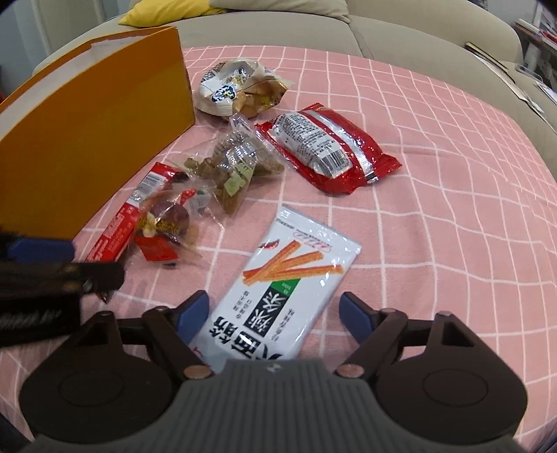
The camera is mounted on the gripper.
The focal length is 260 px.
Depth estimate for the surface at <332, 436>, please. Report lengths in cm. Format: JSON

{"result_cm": 3.6}

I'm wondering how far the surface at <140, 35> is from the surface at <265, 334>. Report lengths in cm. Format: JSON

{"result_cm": 30.2}

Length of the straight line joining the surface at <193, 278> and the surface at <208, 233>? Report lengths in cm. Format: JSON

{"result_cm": 3.6}

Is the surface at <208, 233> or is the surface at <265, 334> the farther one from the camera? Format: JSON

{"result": "surface at <208, 233>"}

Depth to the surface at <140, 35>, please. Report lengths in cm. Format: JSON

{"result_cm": 18.5}

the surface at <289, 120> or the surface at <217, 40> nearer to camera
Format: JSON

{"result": "surface at <289, 120>"}

